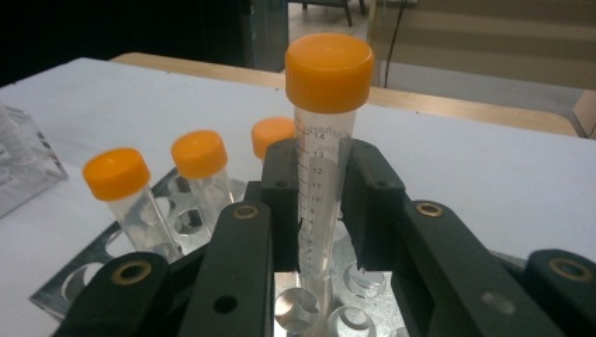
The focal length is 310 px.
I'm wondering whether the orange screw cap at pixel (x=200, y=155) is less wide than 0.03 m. Yes
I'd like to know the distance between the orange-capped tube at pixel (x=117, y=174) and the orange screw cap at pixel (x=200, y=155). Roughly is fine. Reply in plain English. About 0.03 m apart.
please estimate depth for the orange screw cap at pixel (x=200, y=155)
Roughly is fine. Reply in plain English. The camera is 0.12 m from the orange screw cap at pixel (x=200, y=155).
